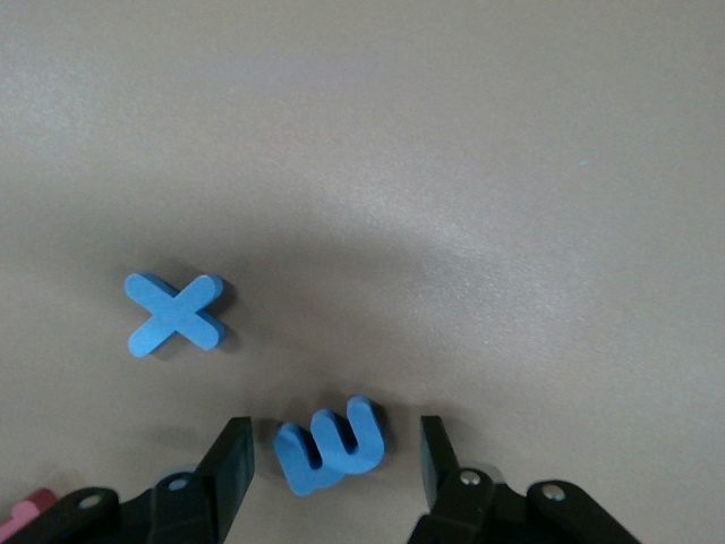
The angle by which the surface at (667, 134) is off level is 0 deg.
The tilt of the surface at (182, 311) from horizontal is 0 deg.
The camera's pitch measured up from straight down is 2 deg.
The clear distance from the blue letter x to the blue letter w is 3.6 centimeters.
